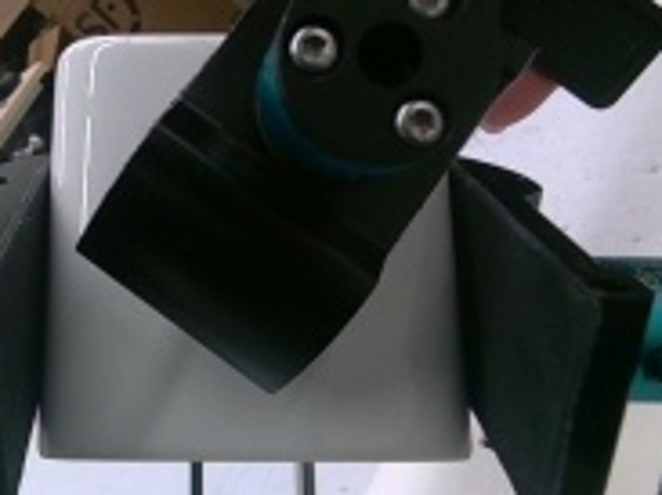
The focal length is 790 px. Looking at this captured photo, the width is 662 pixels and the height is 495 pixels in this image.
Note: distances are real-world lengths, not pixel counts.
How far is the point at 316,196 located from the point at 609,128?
24.8cm

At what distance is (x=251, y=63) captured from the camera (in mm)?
85

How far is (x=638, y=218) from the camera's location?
10.88 inches

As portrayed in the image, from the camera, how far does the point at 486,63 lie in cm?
7.6

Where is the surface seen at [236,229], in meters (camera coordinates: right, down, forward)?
(-0.011, -0.002, 0.086)

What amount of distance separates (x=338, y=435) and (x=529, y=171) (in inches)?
9.72

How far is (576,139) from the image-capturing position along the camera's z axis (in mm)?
317

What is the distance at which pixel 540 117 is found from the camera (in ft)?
1.107

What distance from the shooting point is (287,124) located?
0.261 ft

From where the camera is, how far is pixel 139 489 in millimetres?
358

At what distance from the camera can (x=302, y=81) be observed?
0.077 metres

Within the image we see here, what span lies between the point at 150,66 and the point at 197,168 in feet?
0.040

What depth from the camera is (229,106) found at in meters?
0.085

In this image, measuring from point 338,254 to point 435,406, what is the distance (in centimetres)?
2.0

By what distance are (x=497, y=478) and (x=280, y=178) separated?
152mm

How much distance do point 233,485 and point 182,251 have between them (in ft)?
0.838

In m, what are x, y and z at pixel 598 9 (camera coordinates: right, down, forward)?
(0.039, -0.036, 0.125)

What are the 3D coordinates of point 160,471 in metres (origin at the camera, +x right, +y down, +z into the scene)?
(-0.078, 0.103, 0.356)
